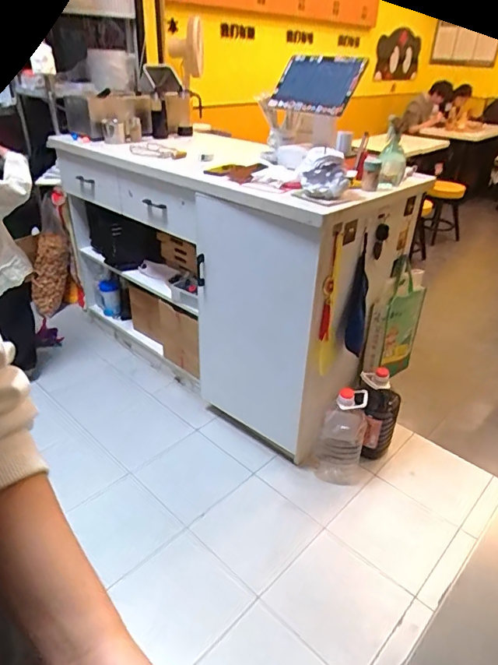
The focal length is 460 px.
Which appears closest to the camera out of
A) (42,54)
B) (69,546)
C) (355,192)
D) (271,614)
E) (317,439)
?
(69,546)

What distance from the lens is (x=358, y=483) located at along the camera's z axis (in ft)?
5.00

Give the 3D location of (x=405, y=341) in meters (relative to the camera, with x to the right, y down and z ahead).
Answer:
(0.613, 0.035, 1.804)

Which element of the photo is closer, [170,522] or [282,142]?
[170,522]

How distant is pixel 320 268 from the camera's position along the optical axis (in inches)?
48.88

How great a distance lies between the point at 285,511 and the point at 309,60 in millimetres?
1439

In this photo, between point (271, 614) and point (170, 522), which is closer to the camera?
point (271, 614)

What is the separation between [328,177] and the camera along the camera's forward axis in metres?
1.22

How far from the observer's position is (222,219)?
4.587 ft

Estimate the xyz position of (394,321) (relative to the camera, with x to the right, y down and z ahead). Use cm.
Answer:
(54.3, -3.9, 172.7)

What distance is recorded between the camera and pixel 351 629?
1.15m

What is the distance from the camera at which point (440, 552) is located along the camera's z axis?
132.9 centimetres

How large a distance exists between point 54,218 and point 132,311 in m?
0.65

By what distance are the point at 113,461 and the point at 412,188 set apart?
1377 millimetres

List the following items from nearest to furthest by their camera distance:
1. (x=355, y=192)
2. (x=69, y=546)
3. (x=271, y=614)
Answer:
1. (x=69, y=546)
2. (x=271, y=614)
3. (x=355, y=192)

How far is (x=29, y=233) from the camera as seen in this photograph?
2.41 metres

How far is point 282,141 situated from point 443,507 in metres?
1.31

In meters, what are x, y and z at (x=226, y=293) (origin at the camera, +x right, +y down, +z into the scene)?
(-0.076, -0.127, 1.525)

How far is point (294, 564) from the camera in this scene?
130.0 centimetres

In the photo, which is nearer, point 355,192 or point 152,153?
point 355,192

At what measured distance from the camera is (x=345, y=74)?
137.0 cm

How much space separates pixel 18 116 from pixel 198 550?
206.7 centimetres

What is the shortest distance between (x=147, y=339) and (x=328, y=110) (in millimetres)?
1194
